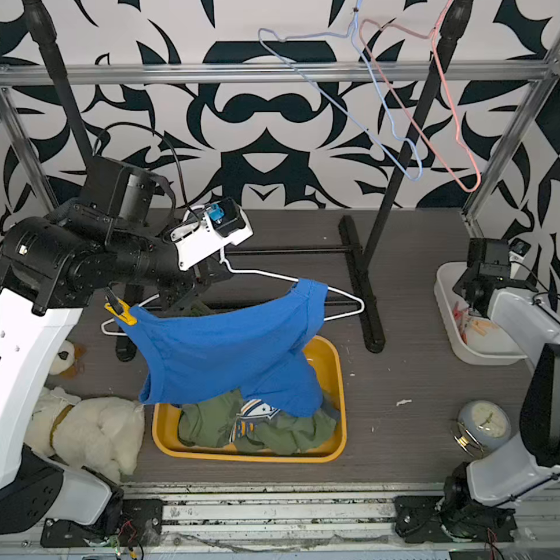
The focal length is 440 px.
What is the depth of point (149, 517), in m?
0.751
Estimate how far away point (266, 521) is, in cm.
76.7
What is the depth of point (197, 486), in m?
0.809
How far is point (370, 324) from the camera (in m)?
0.971
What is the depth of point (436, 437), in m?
0.852
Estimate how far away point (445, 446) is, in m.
0.841
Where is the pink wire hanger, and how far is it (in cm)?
(465, 148), 113.4 cm
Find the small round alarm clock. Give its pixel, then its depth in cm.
(480, 424), 81.9 cm
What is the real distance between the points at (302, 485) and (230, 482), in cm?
13.2
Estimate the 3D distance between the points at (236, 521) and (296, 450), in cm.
15.9
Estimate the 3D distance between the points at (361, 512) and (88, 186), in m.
0.721
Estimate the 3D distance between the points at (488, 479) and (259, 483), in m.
0.379
